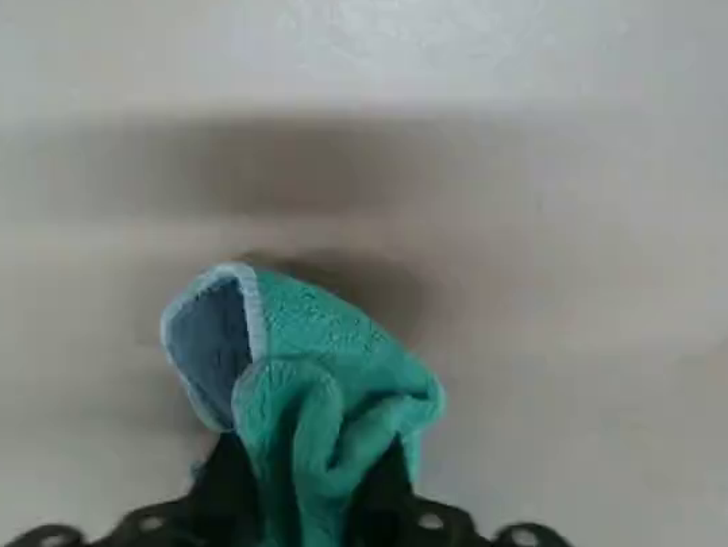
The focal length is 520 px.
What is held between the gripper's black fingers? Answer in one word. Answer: Cloth
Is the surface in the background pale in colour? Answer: Yes, the surface in the background is pale.
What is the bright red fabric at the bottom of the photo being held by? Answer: The fabric is green, held by a black gripper.
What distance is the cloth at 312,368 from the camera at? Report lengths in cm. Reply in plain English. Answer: The cloth at 312,368 is at a depth of 12.8 cm.
